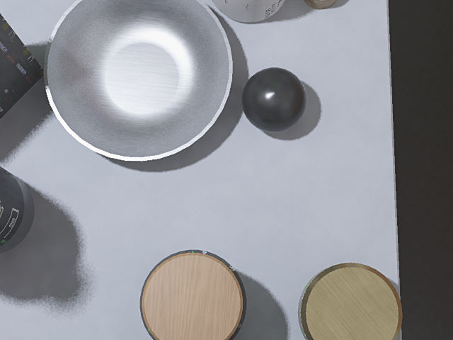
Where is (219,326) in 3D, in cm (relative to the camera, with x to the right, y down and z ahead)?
(-0.6, 11.8, 64.5)

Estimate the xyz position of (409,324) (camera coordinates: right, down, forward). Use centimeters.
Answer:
(32.4, 27.4, 151.9)

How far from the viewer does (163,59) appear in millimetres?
775

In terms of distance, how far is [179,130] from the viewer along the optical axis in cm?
75.4

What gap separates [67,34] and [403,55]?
3.164 ft

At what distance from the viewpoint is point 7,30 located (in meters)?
0.65

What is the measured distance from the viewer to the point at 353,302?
713mm

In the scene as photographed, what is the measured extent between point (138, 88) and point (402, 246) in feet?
2.92

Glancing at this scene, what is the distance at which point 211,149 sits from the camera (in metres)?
0.77

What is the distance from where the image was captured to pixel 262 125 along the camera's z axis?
0.73 meters

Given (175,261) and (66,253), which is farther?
(66,253)

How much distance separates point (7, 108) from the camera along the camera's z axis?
764 millimetres

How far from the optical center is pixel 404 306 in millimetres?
1523

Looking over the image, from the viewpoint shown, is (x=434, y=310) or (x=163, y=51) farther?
(x=434, y=310)

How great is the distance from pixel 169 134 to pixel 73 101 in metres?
0.09

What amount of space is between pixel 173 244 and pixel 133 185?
63 millimetres

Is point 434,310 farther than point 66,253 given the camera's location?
Yes
